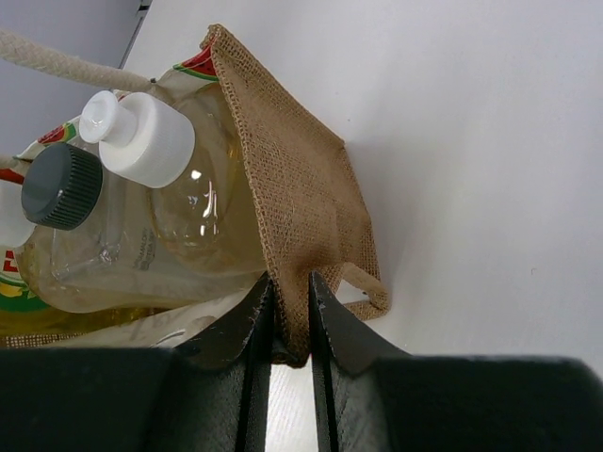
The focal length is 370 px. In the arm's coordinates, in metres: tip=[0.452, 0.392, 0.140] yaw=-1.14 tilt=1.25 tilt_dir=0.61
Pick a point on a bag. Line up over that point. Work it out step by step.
Bag: pixel (311, 209)
Spot straight below the gripper: (292, 279)
Offset right in the picture ≈ 0.004 m
Offset up in the picture ≈ 0.032 m
Picture right, in the arm's axes = (cos(yaw), sin(yaw)) = (cos(-1.14), sin(-1.14)) = (0.418, -0.909)
Picture up, in the arm's axes = (-sin(yaw), cos(yaw)) = (0.909, 0.418)
Move = offset right × picture right + offset up × picture up = 0.004 × (0.418, -0.909) + 0.032 × (0.909, 0.418) = (0.031, 0.010) m
Goal = tip + move = (0.452, 0.392) + (0.031, 0.010) = (0.483, 0.402) m
Distance to move = √(0.031² + 0.010²) = 0.033 m
Already lined up (within 0.02 m)? 0.033 ≥ 0.02, so no
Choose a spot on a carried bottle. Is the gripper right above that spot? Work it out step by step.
Carried bottle: pixel (181, 151)
Spot straight below the gripper: (292, 279)
Offset right in the picture ≈ -0.024 m
Offset up in the picture ≈ 0.042 m
Picture right, in the arm's axes = (cos(yaw), sin(yaw)) = (cos(-1.14), sin(-1.14)) = (0.418, -0.909)
Picture up, in the arm's axes = (-sin(yaw), cos(yaw)) = (0.909, 0.418)
Move = offset right × picture right + offset up × picture up = -0.024 × (0.418, -0.909) + 0.042 × (0.909, 0.418) = (0.028, 0.039) m
Goal = tip + move = (0.452, 0.392) + (0.028, 0.039) = (0.480, 0.431) m
Distance to move = √(0.028² + 0.039²) = 0.048 m
Lined up (within 0.02 m)? 0.048 ≥ 0.02, so no
